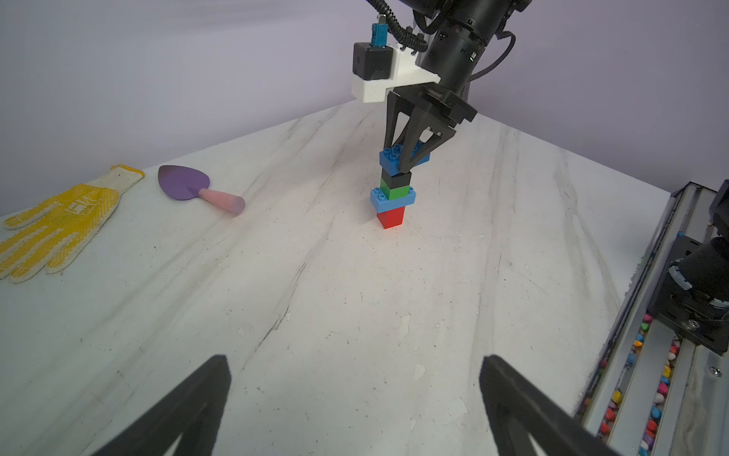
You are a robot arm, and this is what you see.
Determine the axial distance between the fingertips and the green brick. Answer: About 29.3 cm.
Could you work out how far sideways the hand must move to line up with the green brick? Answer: It's 6.0 cm right.
